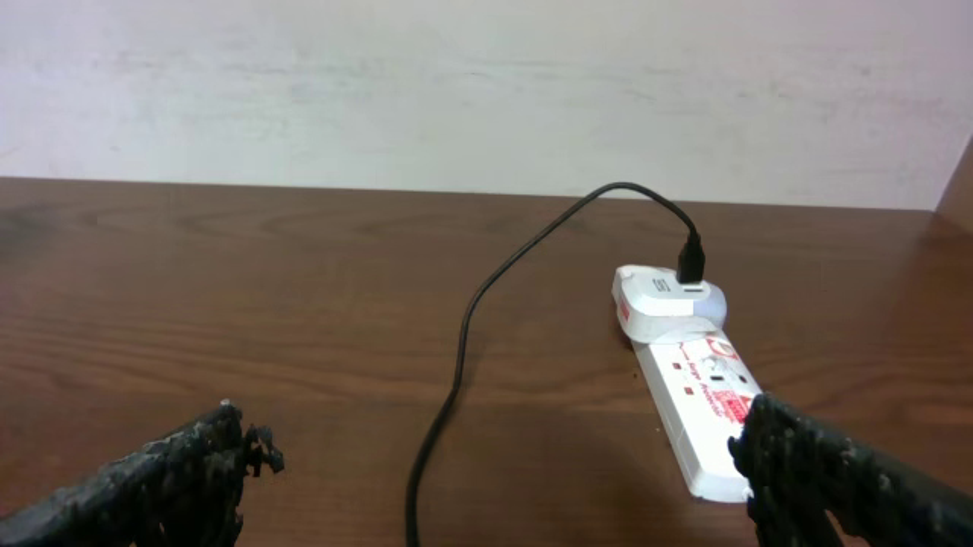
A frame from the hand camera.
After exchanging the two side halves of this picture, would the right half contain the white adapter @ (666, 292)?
No.
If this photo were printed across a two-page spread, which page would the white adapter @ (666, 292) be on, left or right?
Right.
